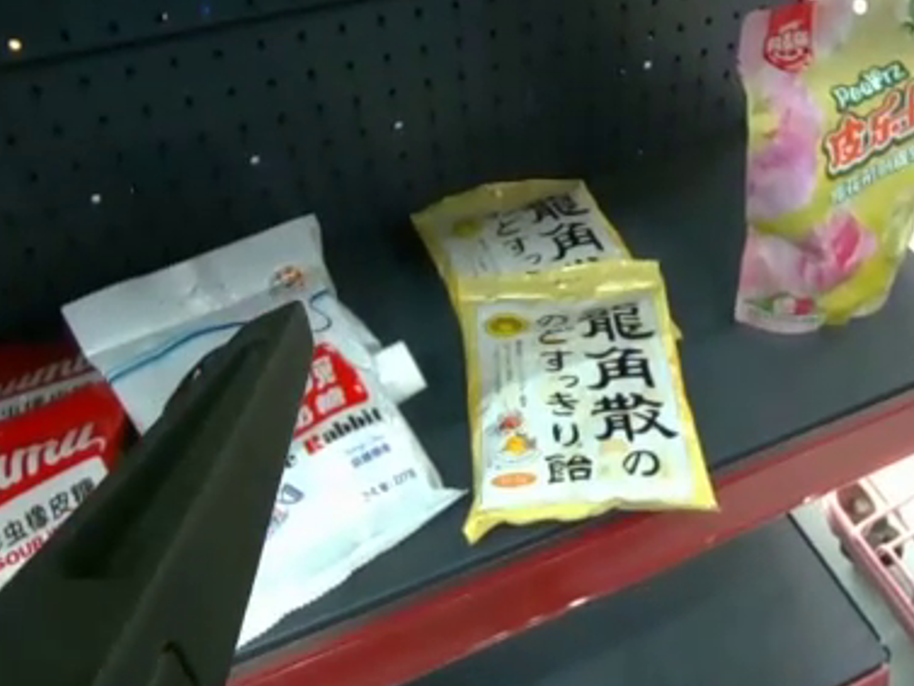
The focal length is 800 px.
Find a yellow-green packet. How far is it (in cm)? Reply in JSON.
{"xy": [578, 403], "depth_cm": 44.9}
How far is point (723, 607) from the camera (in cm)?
81.1
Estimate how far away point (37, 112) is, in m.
0.443
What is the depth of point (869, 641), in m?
0.793
